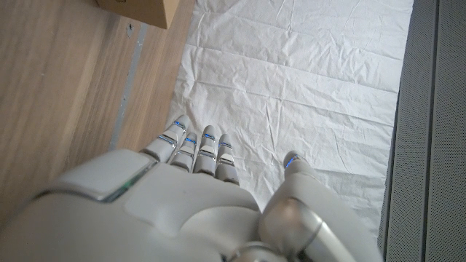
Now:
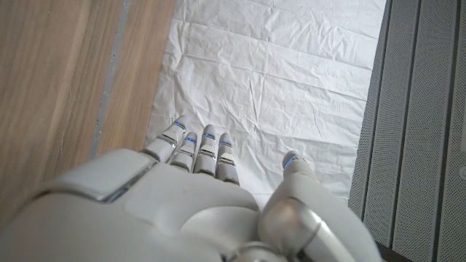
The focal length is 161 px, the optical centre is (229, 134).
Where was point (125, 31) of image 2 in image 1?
[137, 70]
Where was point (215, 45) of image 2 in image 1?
[229, 70]
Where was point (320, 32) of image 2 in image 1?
[340, 54]
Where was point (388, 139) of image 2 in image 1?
[411, 161]
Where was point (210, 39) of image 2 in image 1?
[224, 64]
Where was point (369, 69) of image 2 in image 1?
[395, 92]
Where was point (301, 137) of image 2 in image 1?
[323, 168]
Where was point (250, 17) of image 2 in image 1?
[267, 41]
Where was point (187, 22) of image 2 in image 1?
[201, 48]
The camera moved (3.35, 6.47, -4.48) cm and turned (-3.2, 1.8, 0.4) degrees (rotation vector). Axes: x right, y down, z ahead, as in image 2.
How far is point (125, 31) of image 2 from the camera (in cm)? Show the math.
Same point in image 1: (137, 70)
Lens distortion: small, but non-square pixels can throw off triangulation
Estimated depth ≈ 29.5 cm
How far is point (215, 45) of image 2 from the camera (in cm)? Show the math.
Same point in image 1: (229, 70)
Lens distortion: small, but non-square pixels can throw off triangulation
Estimated depth ≈ 56.5 cm
